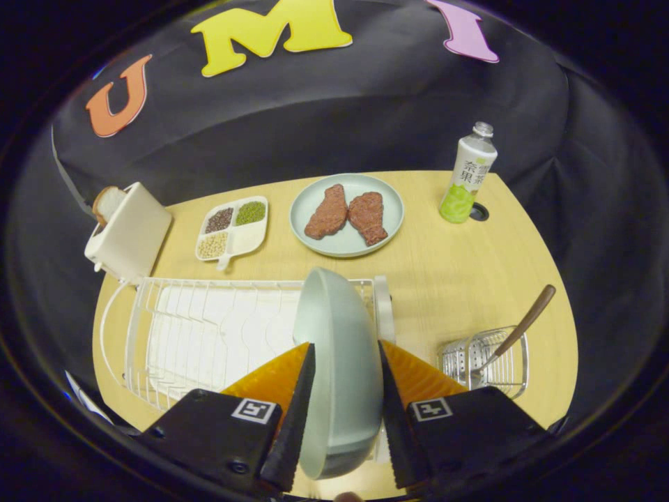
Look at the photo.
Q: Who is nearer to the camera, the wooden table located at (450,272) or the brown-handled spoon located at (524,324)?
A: the brown-handled spoon
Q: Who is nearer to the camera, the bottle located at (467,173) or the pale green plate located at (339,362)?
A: the pale green plate
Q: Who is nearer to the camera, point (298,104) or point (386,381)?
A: point (386,381)
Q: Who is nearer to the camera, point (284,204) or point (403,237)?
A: point (403,237)
